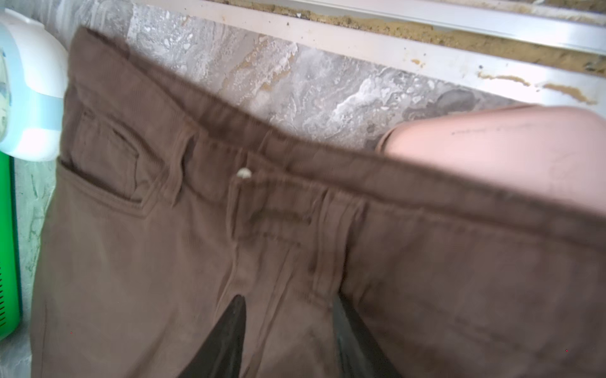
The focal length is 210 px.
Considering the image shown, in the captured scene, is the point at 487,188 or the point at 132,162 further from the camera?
the point at 132,162

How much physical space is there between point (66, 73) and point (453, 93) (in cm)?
25.4

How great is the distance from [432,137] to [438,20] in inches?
3.10

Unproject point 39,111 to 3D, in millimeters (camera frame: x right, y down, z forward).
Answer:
(-179, -50, 152)

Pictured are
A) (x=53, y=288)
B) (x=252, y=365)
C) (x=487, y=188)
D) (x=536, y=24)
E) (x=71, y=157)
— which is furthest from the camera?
(x=53, y=288)

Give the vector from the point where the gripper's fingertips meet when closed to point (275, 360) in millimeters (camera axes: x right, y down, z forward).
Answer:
(-7, 49, 34)

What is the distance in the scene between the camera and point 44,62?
0.149 m

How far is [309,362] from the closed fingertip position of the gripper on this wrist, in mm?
48

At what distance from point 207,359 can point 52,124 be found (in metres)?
0.204

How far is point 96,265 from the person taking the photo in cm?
18.1

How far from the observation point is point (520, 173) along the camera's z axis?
7.2cm

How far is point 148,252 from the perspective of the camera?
0.517 feet

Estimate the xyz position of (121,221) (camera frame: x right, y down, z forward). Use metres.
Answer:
(-0.126, 0.026, 0.160)

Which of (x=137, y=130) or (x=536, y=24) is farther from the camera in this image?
(x=137, y=130)

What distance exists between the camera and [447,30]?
0.112 m

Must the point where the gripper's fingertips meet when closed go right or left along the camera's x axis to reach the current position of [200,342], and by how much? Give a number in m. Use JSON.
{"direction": "left", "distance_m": 0.062}

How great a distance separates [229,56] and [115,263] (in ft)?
0.570

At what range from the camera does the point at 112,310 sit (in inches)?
7.32

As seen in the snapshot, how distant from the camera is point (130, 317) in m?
0.178

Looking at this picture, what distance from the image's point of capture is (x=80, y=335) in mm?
213

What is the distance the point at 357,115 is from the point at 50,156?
0.246 meters

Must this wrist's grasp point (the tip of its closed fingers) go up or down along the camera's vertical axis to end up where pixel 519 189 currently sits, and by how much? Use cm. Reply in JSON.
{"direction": "up", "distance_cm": 4.9}

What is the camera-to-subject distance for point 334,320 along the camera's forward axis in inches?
3.86

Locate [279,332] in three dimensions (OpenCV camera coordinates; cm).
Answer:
(-0.5, 8.3, 12.6)

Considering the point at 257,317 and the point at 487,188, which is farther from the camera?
the point at 257,317

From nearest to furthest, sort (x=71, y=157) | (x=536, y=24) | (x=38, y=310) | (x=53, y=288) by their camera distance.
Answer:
(x=536, y=24)
(x=71, y=157)
(x=53, y=288)
(x=38, y=310)

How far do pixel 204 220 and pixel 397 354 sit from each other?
0.124m
